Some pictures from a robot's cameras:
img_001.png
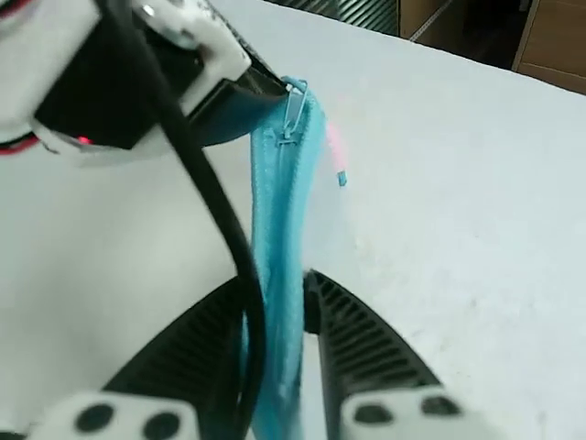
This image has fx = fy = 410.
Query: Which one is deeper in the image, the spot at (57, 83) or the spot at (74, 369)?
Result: spot at (74, 369)
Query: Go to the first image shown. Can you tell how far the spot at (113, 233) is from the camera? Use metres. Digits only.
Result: 0.407
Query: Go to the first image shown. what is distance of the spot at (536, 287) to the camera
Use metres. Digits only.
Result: 0.307
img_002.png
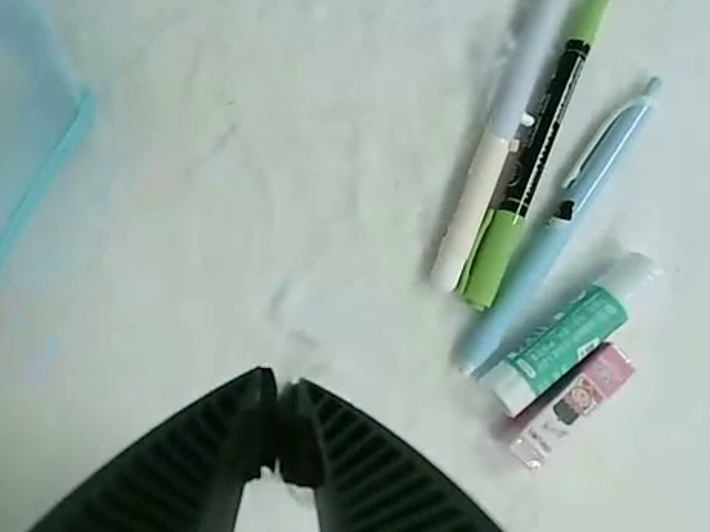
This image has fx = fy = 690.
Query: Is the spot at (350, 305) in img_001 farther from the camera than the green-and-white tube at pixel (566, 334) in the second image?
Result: No
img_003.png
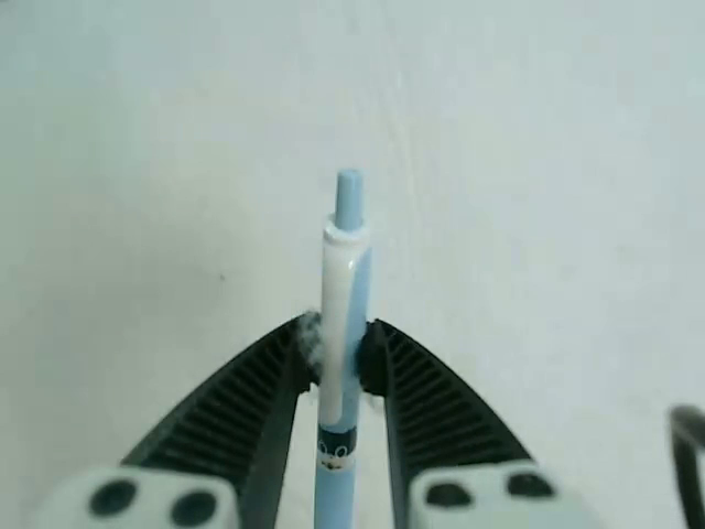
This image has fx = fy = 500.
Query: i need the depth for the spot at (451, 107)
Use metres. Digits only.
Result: 0.264
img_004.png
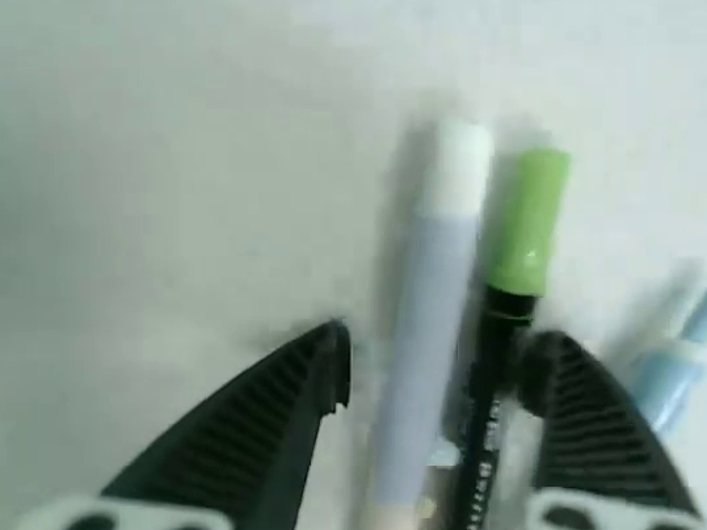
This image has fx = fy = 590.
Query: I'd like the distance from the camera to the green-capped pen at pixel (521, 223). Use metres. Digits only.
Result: 0.112
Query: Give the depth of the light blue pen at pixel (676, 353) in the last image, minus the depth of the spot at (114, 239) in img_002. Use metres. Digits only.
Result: -0.146
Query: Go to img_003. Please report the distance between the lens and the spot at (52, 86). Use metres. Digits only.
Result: 0.284
